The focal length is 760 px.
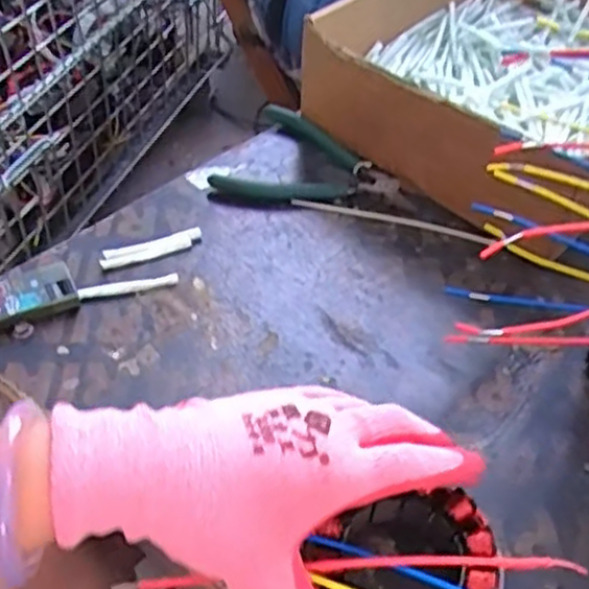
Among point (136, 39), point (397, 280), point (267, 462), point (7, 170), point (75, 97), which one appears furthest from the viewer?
point (136, 39)

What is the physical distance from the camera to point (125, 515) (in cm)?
28.6

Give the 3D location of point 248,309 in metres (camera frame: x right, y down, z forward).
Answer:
(-0.029, 0.009, 0.475)

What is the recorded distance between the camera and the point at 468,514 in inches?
13.89

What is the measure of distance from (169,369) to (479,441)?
0.590 feet

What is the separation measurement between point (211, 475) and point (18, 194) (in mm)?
856

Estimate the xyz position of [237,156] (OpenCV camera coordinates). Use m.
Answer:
(-0.044, -0.106, 0.576)

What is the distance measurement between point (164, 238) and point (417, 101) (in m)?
0.20

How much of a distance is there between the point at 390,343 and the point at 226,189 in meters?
0.18

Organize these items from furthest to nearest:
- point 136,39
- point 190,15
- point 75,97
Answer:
point 190,15
point 136,39
point 75,97

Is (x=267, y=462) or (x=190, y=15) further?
(x=190, y=15)

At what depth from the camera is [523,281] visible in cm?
50.4

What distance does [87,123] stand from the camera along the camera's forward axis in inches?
44.99

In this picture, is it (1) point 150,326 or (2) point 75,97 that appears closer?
(1) point 150,326

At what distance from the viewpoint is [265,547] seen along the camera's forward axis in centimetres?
30.2

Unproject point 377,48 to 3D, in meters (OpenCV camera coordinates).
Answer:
(0.069, -0.203, 0.614)

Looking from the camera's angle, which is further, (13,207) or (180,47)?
(180,47)

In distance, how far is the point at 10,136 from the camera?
3.214 feet

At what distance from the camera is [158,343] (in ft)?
1.49

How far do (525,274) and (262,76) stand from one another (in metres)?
0.75

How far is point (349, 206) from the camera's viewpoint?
0.55 m

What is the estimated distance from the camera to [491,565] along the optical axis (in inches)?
12.93

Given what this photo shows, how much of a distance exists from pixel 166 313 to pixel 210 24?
1117mm
